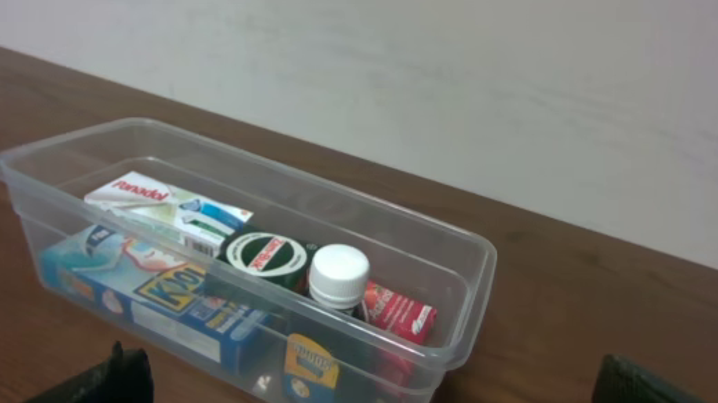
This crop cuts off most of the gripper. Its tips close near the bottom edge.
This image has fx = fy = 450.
The arm's lateral step to align the jaws with the blue box located at (x=189, y=308) is 11 cm left.
Depth-wise, along the approach, the blue box located at (x=189, y=308) lies in front of the fingers by 15 cm.
